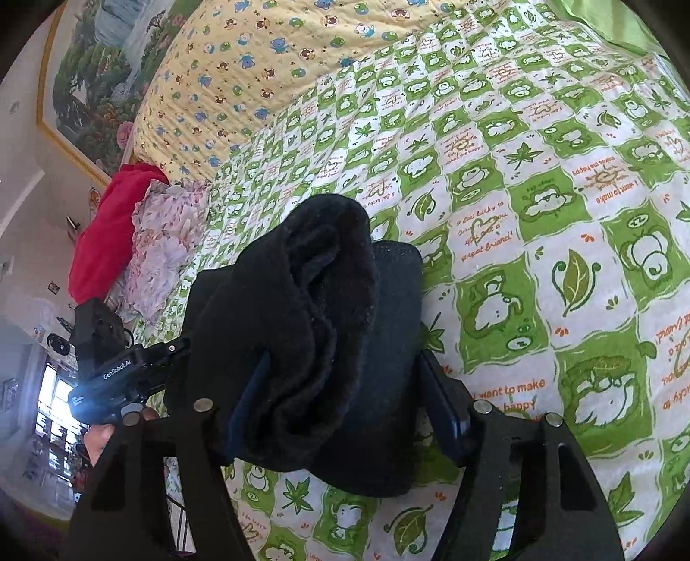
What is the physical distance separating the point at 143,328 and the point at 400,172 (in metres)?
0.76

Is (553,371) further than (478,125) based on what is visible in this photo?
No

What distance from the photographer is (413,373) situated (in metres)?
0.10

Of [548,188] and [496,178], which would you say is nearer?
[548,188]

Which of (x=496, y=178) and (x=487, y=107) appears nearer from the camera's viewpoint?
(x=496, y=178)

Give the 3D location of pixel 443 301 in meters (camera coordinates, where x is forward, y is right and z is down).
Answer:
(0.127, 0.051, 0.009)

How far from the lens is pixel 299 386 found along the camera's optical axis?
9.5 cm

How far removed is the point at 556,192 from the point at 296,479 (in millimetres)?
225

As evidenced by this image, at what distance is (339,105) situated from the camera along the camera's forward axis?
0.36 meters

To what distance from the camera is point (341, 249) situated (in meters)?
0.12

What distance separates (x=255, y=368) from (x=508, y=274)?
0.379 ft

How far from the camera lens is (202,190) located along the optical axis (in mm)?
641

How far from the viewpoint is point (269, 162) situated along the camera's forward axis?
0.46 m

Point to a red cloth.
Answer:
(108, 233)

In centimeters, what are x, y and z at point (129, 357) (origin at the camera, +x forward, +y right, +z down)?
(15.8, -17.4, 6.0)

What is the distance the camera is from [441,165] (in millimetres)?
186

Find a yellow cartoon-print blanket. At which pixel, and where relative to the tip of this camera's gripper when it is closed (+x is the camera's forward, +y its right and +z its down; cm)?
[258, 64], offset (26.1, -17.7, -49.4)

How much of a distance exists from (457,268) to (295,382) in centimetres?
9.6

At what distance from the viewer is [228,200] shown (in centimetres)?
55.0
